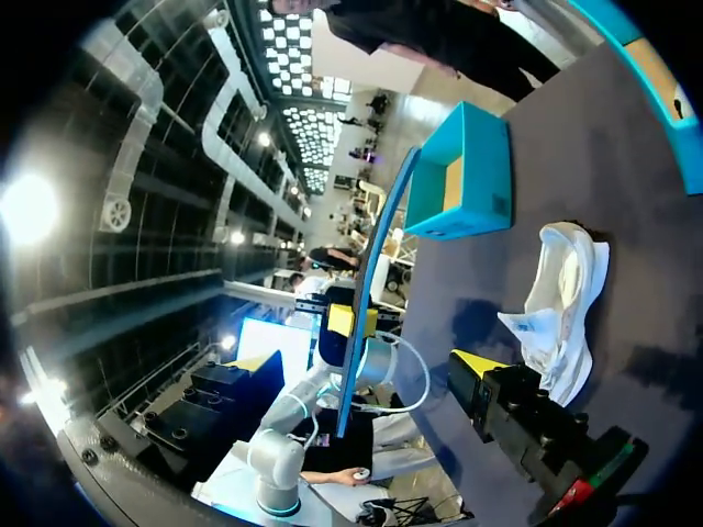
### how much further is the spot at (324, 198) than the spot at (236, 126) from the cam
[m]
2.35 m

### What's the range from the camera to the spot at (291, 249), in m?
7.63 m

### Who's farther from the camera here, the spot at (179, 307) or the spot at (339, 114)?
the spot at (339, 114)

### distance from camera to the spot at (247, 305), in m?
6.96 m

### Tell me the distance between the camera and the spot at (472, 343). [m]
0.50 m

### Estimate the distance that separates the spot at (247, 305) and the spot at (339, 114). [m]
7.17 m

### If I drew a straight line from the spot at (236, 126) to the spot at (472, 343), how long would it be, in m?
7.36 m

